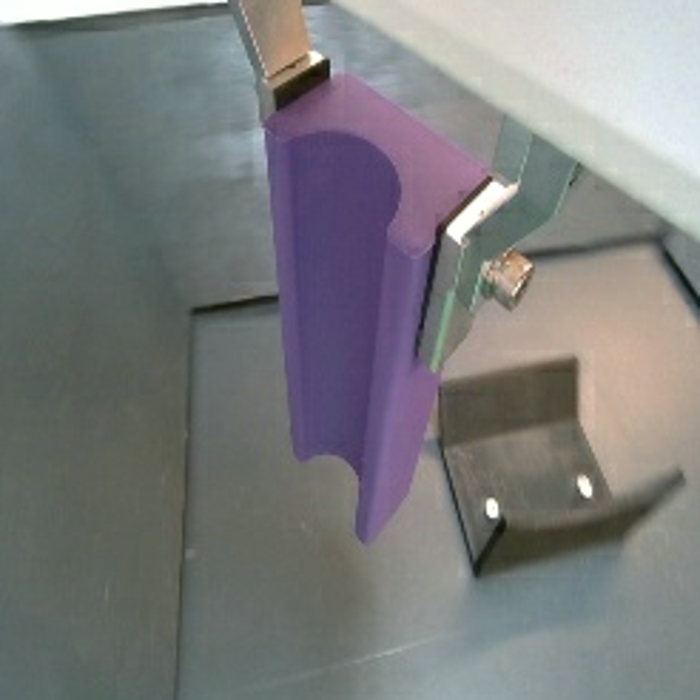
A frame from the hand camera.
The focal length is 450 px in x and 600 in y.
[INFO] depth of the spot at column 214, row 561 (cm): 31.9
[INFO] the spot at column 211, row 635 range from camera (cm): 29.6
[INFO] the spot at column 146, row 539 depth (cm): 29.6
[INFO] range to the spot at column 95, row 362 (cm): 31.5
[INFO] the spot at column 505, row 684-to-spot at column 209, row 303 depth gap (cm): 13.2
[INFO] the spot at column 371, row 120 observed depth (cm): 13.4
